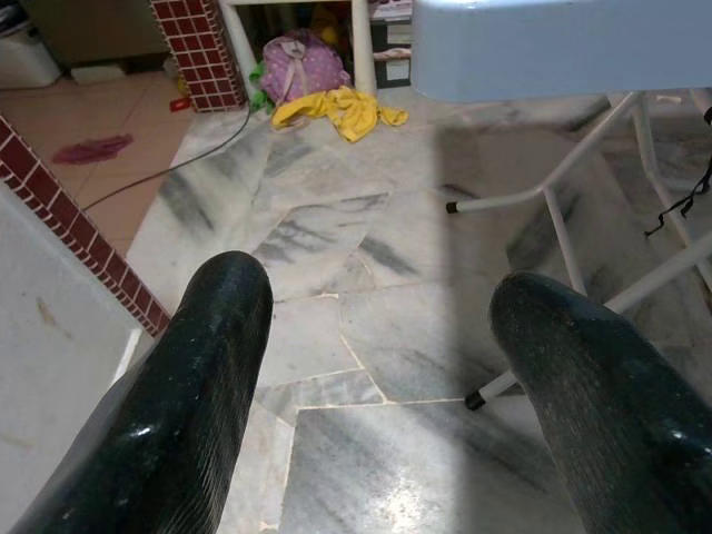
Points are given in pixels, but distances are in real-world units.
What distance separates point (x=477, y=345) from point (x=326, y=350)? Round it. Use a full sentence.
A string stretched from point (x=477, y=345) to point (x=326, y=350) would measure 30 centimetres.
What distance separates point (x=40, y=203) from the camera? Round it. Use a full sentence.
The depth of point (x=40, y=203) is 66 centimetres.
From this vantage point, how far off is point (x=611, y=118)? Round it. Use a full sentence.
Looking through the camera, point (x=611, y=118) is about 86 centimetres away.
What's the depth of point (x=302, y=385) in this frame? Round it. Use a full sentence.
Point (x=302, y=385) is at a depth of 88 centimetres.
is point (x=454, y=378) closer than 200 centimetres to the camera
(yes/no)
Yes
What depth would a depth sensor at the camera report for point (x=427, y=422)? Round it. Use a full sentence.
From the viewpoint of this photo, point (x=427, y=422) is 81 centimetres away.
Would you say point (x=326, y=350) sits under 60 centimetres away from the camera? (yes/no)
No
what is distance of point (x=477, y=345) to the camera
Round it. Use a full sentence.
In this image, the depth of point (x=477, y=345) is roughly 88 centimetres.
